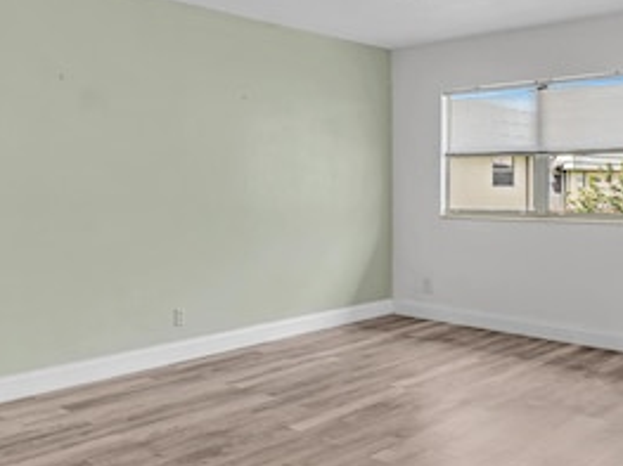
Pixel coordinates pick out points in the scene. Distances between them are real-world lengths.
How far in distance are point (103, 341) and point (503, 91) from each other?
3804 mm

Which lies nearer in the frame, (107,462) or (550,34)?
(107,462)

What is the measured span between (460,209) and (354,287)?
1.21 metres

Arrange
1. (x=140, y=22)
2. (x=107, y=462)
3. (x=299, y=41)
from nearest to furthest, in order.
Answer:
1. (x=107, y=462)
2. (x=140, y=22)
3. (x=299, y=41)

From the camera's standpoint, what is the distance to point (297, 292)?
5975mm

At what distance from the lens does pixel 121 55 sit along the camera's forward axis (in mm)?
4741

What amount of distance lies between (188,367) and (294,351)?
2.77 feet

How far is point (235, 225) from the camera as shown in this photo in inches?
215

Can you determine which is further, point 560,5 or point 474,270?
point 474,270

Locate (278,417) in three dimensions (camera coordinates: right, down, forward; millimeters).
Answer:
(-174, 1004, 3890)

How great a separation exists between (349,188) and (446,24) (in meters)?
1.65

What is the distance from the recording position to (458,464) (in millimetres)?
3204

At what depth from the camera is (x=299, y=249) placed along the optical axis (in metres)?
5.96

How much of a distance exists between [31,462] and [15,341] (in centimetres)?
117

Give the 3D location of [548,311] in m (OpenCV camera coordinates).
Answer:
(1.93, 0.63, 5.70)

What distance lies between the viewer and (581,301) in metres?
5.50

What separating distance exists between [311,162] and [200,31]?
146 cm

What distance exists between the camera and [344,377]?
15.3 ft

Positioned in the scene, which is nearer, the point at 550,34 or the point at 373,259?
the point at 550,34

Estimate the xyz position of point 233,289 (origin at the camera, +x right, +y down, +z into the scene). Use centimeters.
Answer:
(-59, 43, 548)

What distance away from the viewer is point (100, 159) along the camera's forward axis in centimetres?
466

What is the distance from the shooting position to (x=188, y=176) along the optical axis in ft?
16.9

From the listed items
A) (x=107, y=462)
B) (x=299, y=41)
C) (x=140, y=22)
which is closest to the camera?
(x=107, y=462)
